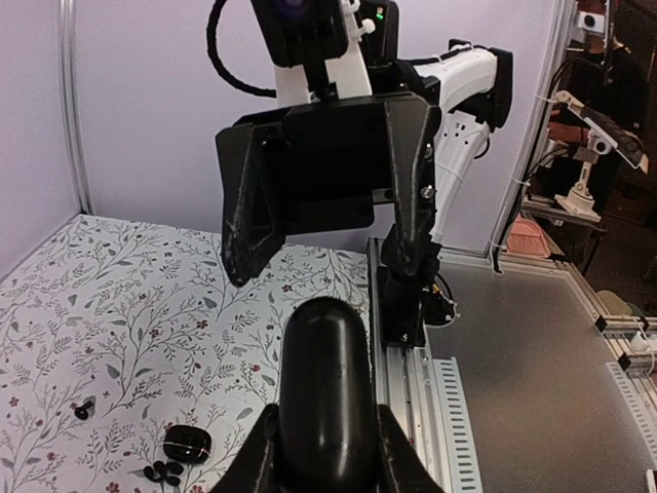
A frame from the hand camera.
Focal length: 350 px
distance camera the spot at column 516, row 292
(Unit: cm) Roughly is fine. Somewhere near 66cm.
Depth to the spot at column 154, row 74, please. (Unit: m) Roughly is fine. Its depth is about 0.61m.
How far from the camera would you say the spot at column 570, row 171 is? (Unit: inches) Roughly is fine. 41in from the camera.
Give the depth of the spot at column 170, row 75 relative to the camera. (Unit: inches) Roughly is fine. 24in or so.
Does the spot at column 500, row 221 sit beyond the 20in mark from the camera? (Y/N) Y
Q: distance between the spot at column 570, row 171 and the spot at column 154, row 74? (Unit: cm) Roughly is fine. Somewhere around 133cm.
